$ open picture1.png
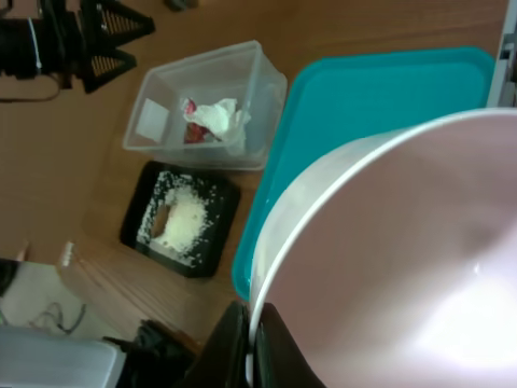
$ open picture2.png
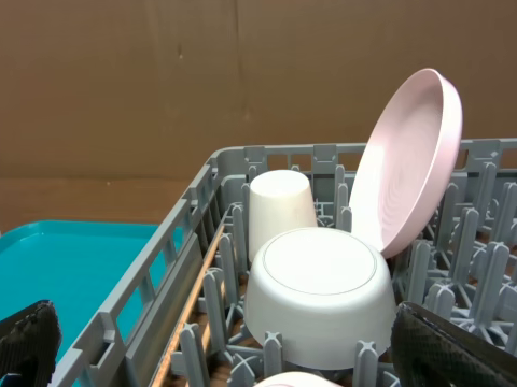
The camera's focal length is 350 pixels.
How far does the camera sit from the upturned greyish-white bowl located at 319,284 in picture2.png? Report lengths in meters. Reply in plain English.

The depth is 0.24 m.

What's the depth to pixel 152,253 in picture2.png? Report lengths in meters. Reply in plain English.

About 0.28 m.

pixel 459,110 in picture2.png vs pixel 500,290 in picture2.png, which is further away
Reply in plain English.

That would be pixel 500,290 in picture2.png.

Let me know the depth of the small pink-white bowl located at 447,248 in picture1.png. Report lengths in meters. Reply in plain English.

0.15 m from the camera.

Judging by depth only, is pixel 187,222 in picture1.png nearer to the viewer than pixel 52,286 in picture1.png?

Yes.

